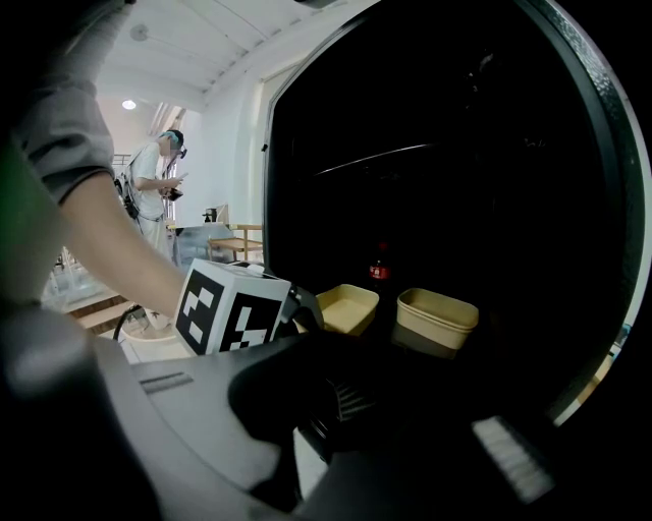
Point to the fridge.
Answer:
(448, 133)

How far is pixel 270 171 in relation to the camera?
0.741 feet

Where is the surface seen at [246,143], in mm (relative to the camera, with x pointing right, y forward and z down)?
(-851, 1285, -1197)

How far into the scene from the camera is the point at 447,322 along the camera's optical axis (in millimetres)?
223

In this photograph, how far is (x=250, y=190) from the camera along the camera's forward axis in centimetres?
147.1

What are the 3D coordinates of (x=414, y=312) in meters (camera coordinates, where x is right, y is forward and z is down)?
(0.171, 0.272, 0.108)

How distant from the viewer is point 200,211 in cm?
172.9

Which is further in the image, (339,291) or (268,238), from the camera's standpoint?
(339,291)

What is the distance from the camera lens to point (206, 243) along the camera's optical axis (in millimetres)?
1129

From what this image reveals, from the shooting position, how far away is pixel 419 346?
24.2cm

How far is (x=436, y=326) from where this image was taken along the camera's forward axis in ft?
0.781

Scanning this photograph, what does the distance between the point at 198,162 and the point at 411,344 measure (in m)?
2.891

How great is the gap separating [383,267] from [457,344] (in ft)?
0.763

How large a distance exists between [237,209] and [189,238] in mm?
563

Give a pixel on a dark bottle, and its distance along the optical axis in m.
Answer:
(380,267), 0.371 m

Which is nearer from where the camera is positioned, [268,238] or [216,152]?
[268,238]

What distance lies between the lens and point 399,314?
304 mm

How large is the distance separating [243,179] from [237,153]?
0.924ft
